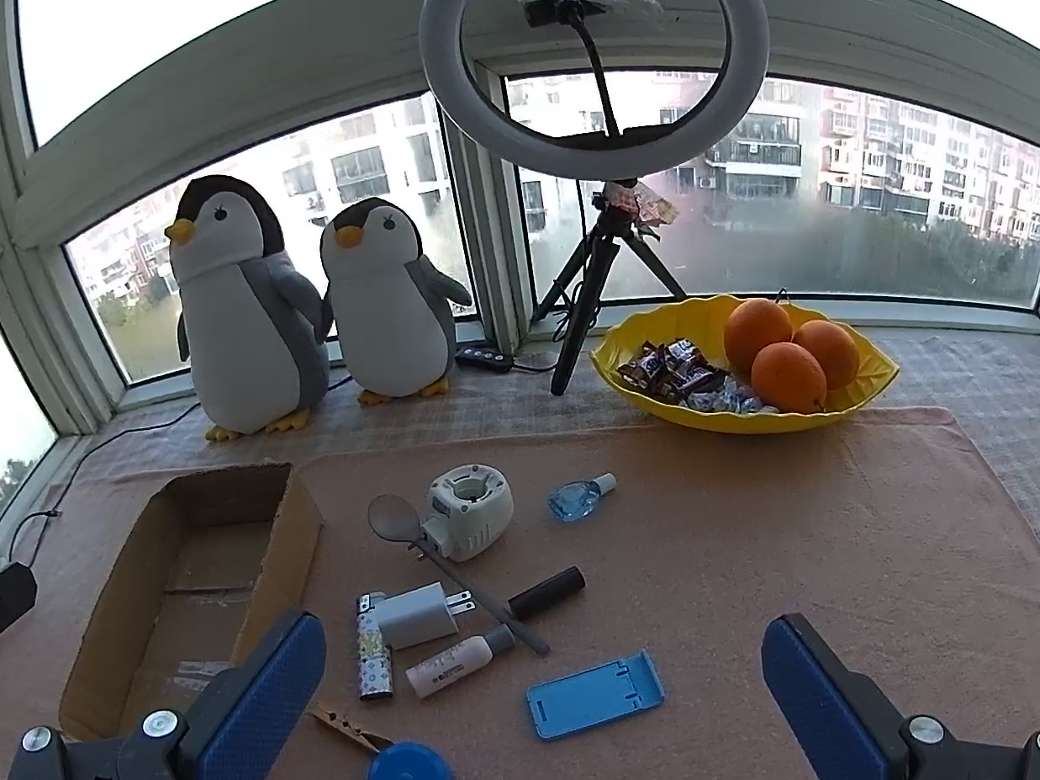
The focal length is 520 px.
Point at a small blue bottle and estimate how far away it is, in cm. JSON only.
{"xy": [576, 500], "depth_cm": 39.2}
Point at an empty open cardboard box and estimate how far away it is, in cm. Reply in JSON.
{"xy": [120, 605], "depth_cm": 31.7}
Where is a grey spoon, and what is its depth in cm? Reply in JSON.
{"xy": [393, 515], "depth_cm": 36.9}
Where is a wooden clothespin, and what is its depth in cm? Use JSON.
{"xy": [344, 724], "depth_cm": 27.9}
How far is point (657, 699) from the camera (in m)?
0.281
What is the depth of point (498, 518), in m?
0.369
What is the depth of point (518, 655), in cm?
31.8
